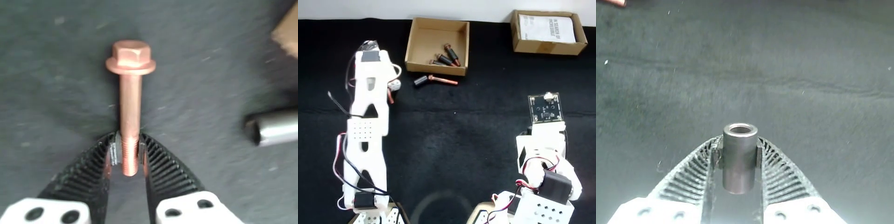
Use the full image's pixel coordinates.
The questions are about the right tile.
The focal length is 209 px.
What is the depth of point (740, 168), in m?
0.120
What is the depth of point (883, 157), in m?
0.313
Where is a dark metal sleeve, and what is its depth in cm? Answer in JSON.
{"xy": [740, 162], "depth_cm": 11.8}
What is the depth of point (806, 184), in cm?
9.0
